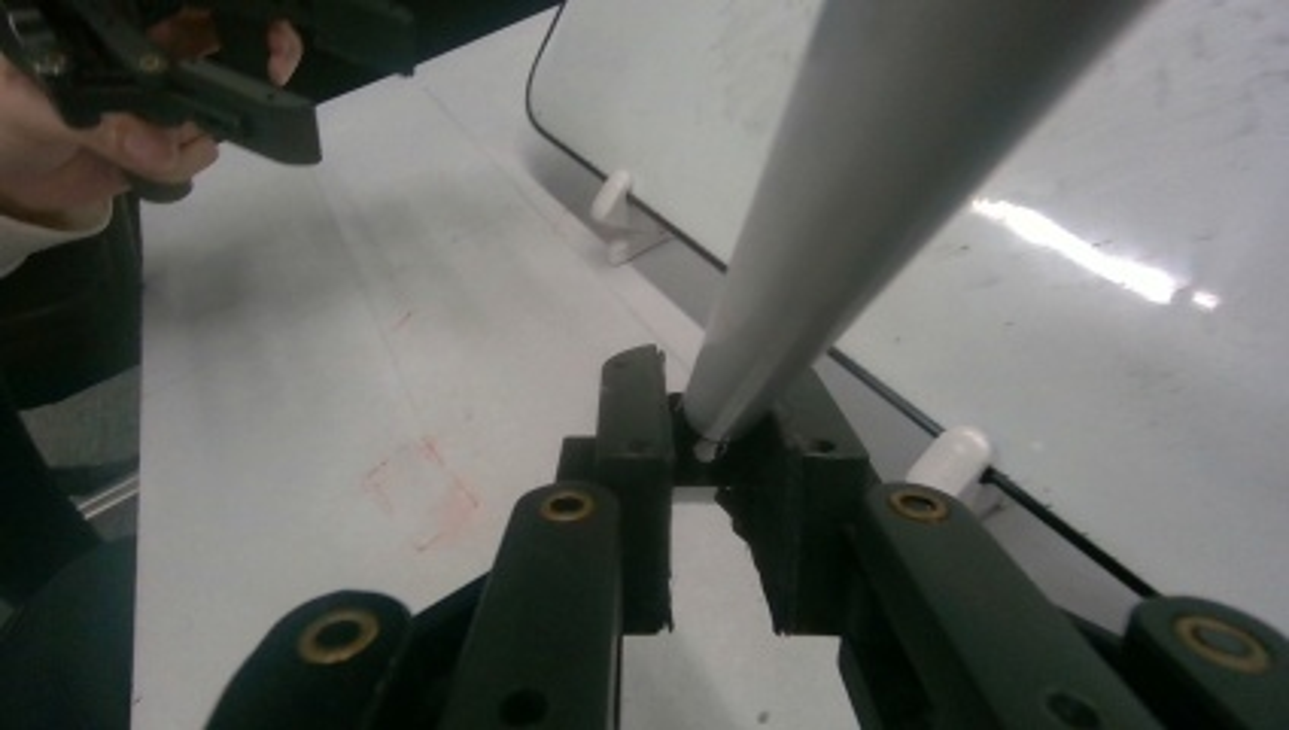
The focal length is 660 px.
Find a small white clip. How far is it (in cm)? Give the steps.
Pixel: (636, 235)
Opposite edges: (600, 189), (641, 250)
Size in pixels = sqrt((641 - 600)^2 + (250 - 189)^2) = 73 px
Real size: about 3.2 cm
Depth = focal length * real size / size in pixels = 660 * 3.2 / 73 = 28.9 cm
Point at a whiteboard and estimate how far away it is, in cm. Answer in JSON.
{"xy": [1077, 326], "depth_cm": 15.0}
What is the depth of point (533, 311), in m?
0.28
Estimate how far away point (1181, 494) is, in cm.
13.3
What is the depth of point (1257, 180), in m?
0.13
